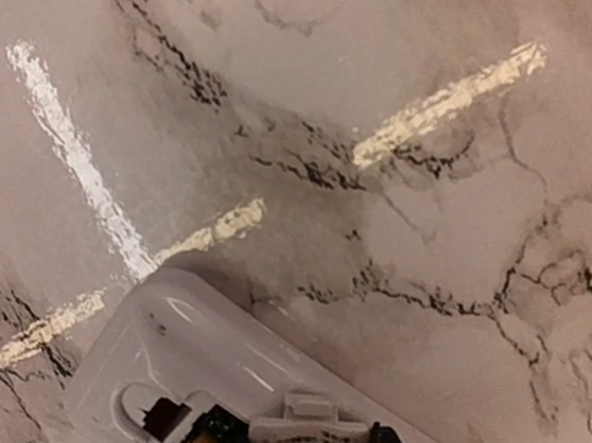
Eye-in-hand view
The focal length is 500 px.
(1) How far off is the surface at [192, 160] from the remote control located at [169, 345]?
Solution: The distance is about 4.0 cm.
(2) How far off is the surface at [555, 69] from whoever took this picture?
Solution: That's 10.0 cm.
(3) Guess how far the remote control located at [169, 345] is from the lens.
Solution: Its depth is about 9.3 cm.
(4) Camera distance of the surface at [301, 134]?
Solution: Approximately 10.5 cm.
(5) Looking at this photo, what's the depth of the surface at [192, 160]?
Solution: The depth is 10.7 cm.
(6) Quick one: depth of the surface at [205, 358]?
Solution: Close to 9.3 cm.
